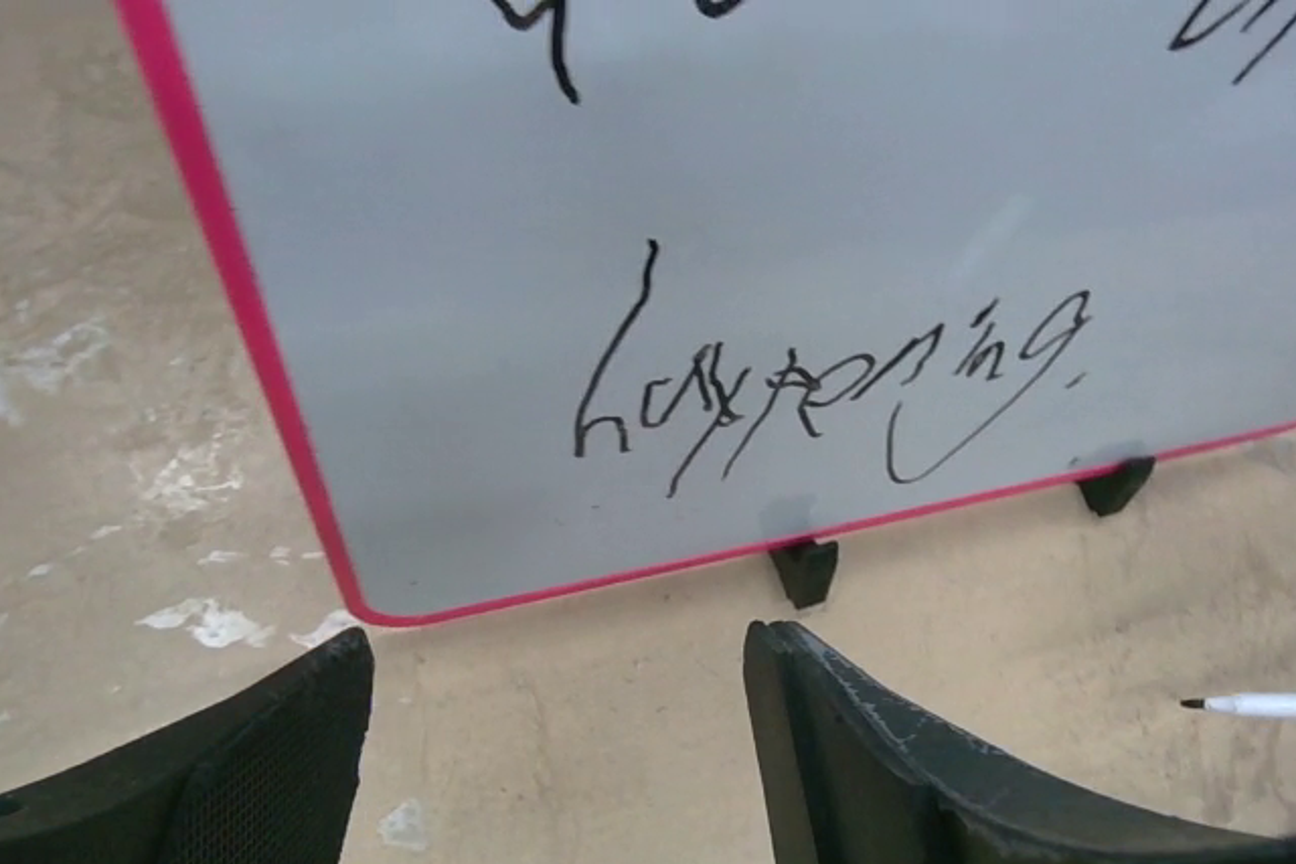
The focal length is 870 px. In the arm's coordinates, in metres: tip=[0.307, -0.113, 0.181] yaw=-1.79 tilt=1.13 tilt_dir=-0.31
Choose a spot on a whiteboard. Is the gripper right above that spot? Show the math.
Whiteboard: at (717, 278)
Going straight down, the gripper lands at: (501, 690)
Gap right in the image ≈ 0.031 m
Gap up in the image ≈ 0.079 m
Image right, in the arm's axes = (cos(yaw), sin(yaw)) = (cos(-1.79), sin(-1.79)) = (-0.217, -0.976)
Image up, in the arm's axes = (-sin(yaw), cos(yaw)) = (0.976, -0.217)
Move = gap right * image right + gap up * image up = 0.031 * (-0.217, -0.976) + 0.079 * (0.976, -0.217) = (0.070, -0.047) m
New position = tip + move = (0.307, -0.113) + (0.070, -0.047) = (0.377, -0.160) m
Distance to move = sqrt(0.070^2 + (-0.047)^2) = 0.084 m
Lined up (within 0.02 m)? 0.084 >= 0.02, so no
